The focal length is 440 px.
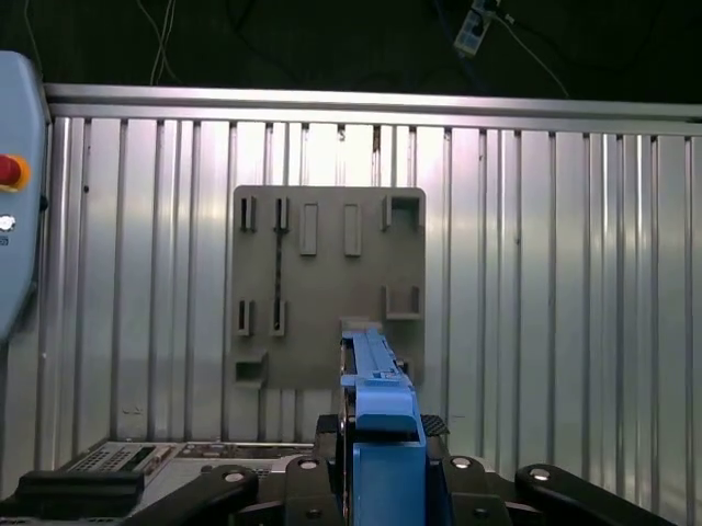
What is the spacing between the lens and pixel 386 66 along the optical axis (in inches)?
52.07

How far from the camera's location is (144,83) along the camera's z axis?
4.340ft

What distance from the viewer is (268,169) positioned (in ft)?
1.589

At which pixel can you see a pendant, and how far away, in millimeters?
(17,197), 432 millimeters

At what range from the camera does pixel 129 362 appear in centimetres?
47.0

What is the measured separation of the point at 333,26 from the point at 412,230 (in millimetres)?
1108

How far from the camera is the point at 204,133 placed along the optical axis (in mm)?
480

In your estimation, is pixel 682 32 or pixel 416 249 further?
pixel 682 32

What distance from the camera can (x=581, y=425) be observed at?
0.481m

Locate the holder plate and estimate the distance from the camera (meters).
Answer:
(330, 289), 0.470 meters

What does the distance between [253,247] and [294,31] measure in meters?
1.111

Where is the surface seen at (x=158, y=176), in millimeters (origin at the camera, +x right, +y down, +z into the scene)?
(-210, -101, 480)

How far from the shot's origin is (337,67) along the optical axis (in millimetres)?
1322

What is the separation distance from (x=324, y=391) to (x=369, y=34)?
1.208 m

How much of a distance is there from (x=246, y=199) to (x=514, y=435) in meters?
0.388

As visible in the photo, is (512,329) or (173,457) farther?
(512,329)

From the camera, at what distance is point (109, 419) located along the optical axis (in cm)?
46.7

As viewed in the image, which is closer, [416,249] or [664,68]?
[416,249]

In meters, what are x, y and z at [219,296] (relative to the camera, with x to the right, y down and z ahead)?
(-0.140, 0.031, 0.474)
